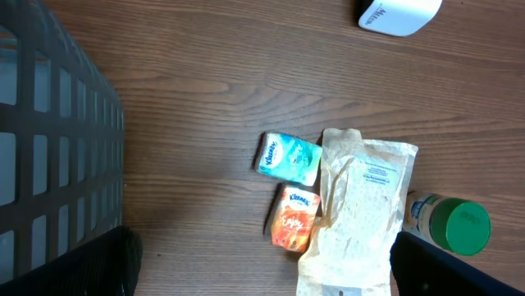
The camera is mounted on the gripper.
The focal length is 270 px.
Were the wrist camera rolled upside down about its lens axis, would the orange pack seen at (298, 202) show up to the right or left of the green-lidded jar?
(A) left (B) right
(B) right
If this image were displayed mirrored, would the green-lidded jar show up on the right or left half?
(A) right (B) left
(B) left
Turn the image upside down: which of the blue tissue pack seen at (289, 159) or the green-lidded jar would now appear higher?
(A) the green-lidded jar (B) the blue tissue pack
(A) the green-lidded jar
